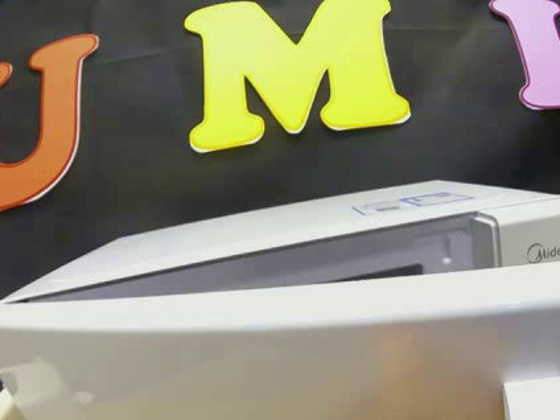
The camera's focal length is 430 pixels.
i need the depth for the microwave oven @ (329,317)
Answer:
12.2 cm
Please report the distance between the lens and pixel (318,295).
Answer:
13.4 cm
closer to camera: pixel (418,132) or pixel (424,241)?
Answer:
pixel (424,241)
